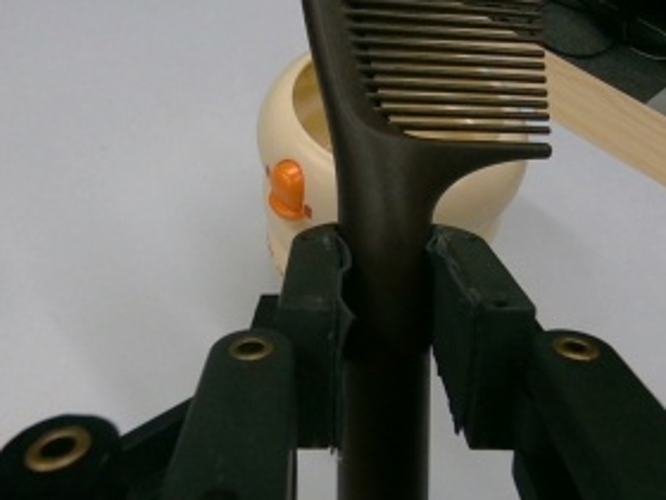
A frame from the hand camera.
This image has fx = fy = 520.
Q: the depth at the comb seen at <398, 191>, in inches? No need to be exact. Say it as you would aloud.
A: Three inches
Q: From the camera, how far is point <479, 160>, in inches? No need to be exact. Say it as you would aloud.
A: Three inches
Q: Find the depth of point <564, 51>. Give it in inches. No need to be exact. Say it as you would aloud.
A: Fifty-nine inches
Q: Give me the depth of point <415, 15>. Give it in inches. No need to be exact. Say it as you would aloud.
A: Three inches
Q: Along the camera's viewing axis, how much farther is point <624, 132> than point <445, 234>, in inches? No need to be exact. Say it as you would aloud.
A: Eleven inches
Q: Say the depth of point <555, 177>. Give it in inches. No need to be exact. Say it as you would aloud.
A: Twelve inches
